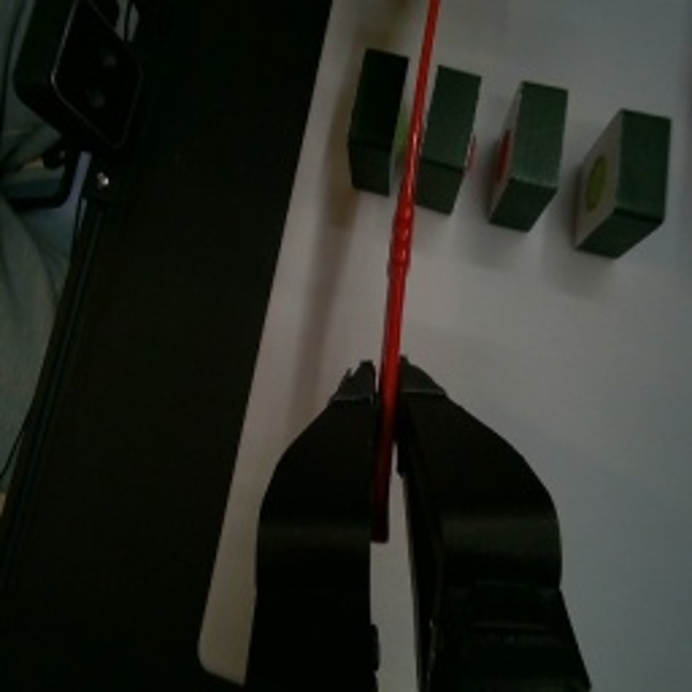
which of the surface at x=250, y=60 and the surface at x=555, y=174 does the camera see from farther away -> the surface at x=250, y=60
What distance separates the white cutting board at x=539, y=409 from the camera? Report lengths in millimetres. -> 205 mm
From where this photo was taken, how far away is the surface at x=609, y=501? Report lengths in millimetres. -> 198 mm
what depth is the surface at x=631, y=544 at
Report lengths in millimetres. -> 195 mm
I'm checking: the surface at x=606, y=520 further than 100 mm from the camera? (Y/N) -> Y
